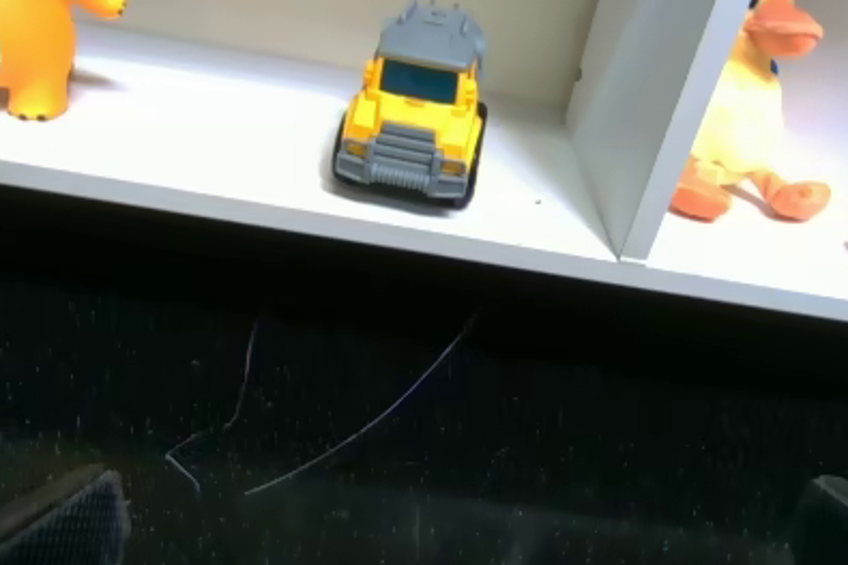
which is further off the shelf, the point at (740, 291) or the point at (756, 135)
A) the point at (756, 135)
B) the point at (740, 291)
A
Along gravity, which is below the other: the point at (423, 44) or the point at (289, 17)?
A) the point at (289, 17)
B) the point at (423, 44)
A
